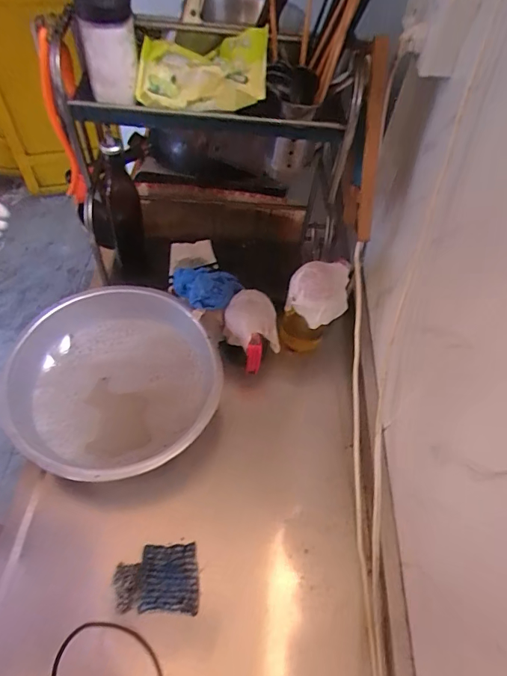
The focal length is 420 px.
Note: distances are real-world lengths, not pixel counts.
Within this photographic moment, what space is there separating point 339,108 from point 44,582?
0.920 m

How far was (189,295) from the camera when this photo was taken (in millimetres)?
695

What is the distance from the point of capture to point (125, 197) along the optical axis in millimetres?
716

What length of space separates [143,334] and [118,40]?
416 mm

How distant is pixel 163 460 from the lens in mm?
573

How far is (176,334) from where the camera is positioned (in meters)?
0.702

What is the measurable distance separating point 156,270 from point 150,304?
115 mm

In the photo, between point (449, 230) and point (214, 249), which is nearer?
point (449, 230)

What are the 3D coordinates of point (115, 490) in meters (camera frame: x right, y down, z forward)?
(-0.278, 0.309, 0.838)

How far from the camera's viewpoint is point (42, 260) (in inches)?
72.80

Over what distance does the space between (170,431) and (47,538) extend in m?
0.368

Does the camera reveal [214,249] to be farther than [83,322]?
Yes

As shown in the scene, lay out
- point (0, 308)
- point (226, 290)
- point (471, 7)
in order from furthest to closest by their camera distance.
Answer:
point (0, 308) > point (226, 290) > point (471, 7)

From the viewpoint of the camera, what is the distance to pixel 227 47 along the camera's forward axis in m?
0.520

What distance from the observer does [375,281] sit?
78.4cm

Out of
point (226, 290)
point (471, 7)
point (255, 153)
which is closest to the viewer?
point (471, 7)

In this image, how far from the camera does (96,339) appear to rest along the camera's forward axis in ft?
2.353

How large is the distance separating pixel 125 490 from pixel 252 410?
0.310 m

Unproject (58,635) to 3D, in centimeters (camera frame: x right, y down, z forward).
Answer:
(-33.5, 51.1, 71.4)

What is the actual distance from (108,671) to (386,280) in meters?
0.813

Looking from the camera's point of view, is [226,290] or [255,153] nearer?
[255,153]

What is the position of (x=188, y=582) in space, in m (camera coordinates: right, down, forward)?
(-0.089, 0.336, 0.571)

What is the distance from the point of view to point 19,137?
180.2 cm
